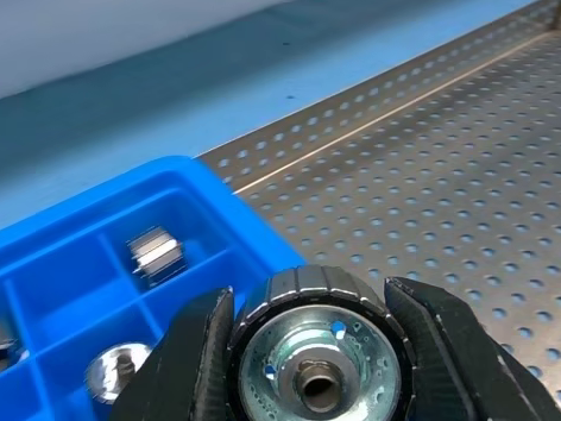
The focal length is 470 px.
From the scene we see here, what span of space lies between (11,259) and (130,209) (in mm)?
65

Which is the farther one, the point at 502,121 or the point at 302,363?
the point at 502,121

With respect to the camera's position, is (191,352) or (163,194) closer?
(191,352)

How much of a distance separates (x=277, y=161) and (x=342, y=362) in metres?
0.28

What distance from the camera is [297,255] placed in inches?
8.22

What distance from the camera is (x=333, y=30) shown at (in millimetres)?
524

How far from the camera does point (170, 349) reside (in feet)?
0.26

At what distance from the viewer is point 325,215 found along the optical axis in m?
0.32

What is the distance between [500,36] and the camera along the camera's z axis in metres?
0.43

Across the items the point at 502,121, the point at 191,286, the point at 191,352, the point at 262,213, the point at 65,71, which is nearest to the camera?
the point at 191,352

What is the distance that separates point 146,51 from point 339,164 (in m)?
0.28

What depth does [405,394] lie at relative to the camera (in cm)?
8.8

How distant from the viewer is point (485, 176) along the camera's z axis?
334mm

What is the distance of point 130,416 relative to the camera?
0.06 meters

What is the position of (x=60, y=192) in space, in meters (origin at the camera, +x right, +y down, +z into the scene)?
(-0.166, -0.014, 0.347)

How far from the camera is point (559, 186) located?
1.052ft

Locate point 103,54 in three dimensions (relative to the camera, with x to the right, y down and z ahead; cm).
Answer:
(-18.5, -16.4, 49.1)

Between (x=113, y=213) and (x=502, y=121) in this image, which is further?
(x=502, y=121)

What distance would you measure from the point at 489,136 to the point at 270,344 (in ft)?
1.08

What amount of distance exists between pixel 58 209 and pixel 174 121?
185 mm

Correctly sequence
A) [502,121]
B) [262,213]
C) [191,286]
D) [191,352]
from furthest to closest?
[502,121], [262,213], [191,286], [191,352]

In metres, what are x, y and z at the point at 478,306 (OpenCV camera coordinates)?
(0.107, 0.052, 0.255)

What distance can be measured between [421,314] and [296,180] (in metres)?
0.26
